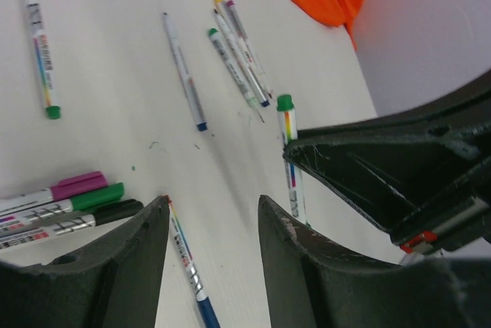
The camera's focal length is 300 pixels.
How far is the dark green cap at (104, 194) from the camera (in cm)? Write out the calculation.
True span ≈ 3.9 cm
Edges: (72, 205), (123, 189)
Apparent span = √((123 − 72)² + (205 − 189)²) = 53 px
Distance from the camera = focal length × true span ÷ apparent span = 300 × 3.9 ÷ 53 = 22.1 cm
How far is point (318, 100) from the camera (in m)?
0.467
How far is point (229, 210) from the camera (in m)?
0.313
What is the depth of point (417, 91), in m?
0.602
